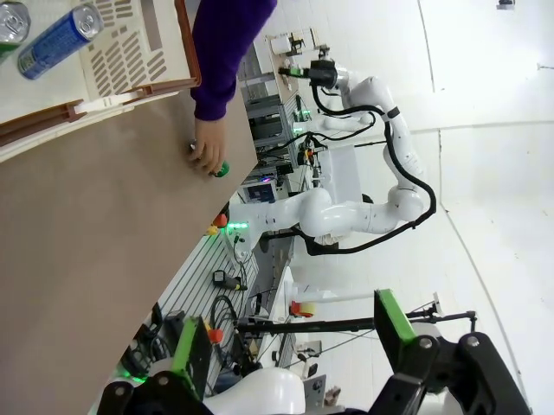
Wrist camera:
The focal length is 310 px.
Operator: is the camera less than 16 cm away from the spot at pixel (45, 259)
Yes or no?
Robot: no
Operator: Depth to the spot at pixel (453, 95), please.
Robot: The spot at pixel (453, 95) has a depth from the camera of 287.9 cm.
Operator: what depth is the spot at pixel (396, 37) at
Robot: Seen from the camera, the spot at pixel (396, 37) lies at a depth of 275.6 cm.
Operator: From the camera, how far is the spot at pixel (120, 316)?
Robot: The spot at pixel (120, 316) lies at roughly 40.5 cm from the camera.
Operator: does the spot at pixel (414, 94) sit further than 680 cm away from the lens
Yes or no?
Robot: no
